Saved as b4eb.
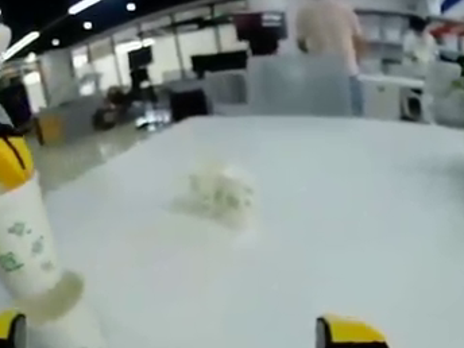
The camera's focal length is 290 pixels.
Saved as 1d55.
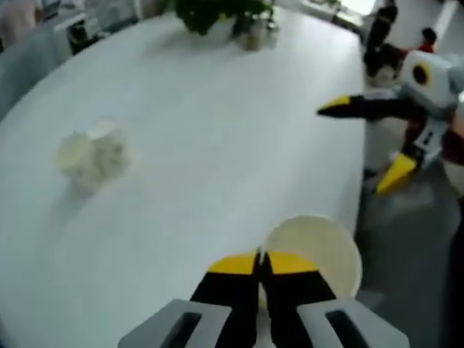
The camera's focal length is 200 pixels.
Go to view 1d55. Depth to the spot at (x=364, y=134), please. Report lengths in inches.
16.5 in

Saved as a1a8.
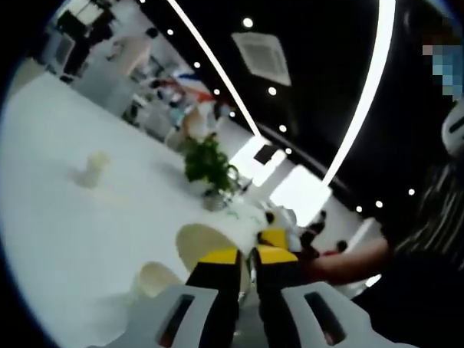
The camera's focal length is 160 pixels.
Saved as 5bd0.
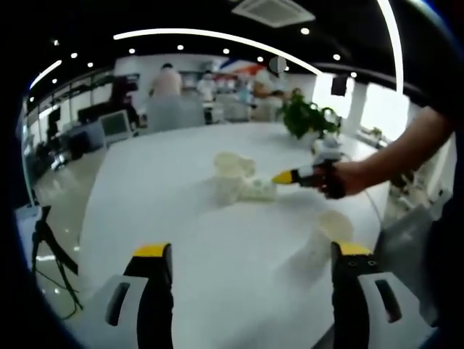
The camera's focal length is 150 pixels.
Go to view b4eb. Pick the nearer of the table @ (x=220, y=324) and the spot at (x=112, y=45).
the table @ (x=220, y=324)

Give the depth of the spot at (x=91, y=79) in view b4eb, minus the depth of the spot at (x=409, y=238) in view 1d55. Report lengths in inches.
183.2 in

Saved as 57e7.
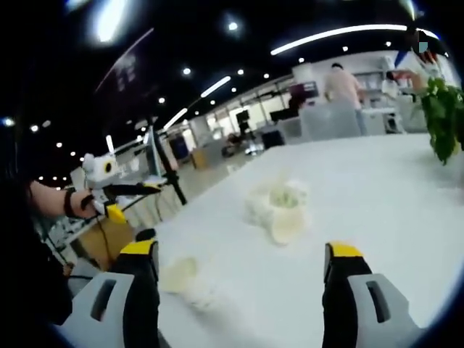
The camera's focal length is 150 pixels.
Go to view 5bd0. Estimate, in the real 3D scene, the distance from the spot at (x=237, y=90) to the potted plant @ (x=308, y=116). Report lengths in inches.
178.0 in

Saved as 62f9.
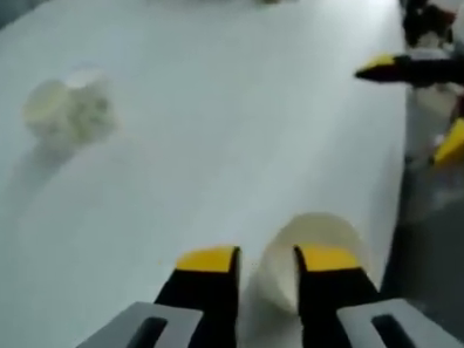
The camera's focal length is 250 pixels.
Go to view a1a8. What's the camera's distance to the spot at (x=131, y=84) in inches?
33.9 in

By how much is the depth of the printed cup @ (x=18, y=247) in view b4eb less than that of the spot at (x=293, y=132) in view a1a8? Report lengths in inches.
159.3 in

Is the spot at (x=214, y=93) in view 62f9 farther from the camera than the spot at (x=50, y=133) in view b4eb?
no

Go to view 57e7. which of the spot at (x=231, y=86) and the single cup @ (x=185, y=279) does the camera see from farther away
the spot at (x=231, y=86)

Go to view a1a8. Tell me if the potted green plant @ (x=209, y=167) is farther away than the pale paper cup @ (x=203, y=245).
yes

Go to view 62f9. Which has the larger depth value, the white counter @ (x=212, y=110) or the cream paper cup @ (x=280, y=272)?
the white counter

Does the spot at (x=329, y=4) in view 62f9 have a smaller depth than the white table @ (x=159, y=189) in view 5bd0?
no

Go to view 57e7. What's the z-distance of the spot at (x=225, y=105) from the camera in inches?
204.1 in

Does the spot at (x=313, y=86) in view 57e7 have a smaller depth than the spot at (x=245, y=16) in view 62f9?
no

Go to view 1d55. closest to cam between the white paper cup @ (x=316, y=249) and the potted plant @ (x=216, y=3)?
the white paper cup

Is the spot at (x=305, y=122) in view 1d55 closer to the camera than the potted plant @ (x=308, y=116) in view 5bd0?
yes

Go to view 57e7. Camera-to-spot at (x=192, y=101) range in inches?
184.9 in

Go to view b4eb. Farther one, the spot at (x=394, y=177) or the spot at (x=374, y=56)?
the spot at (x=374, y=56)

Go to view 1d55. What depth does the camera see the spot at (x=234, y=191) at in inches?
12.4 in

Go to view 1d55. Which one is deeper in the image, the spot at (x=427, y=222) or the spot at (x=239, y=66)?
the spot at (x=239, y=66)

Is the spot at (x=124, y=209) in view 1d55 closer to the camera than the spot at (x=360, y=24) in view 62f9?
yes

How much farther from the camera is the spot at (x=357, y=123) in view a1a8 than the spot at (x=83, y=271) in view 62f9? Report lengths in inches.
62.5 in

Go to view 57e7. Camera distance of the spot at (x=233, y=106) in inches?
205.3 in

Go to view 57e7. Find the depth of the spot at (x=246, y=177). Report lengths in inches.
29.7 in

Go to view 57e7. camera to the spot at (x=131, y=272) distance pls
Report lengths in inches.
2.1 in

